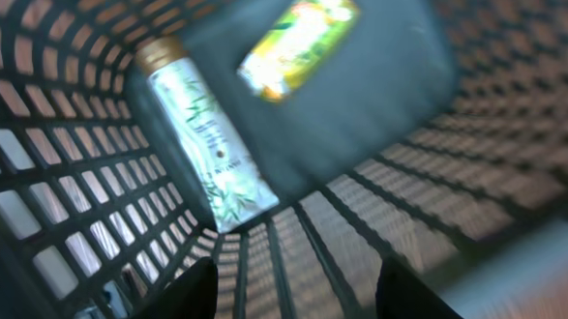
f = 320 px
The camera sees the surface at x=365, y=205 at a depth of 283 millimetres.
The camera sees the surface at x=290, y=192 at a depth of 375 millimetres.
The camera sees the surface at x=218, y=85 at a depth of 363 millimetres.
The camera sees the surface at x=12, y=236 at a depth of 157 millimetres.
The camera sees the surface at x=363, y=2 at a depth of 370 millimetres.
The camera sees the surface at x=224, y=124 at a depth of 338 millimetres.
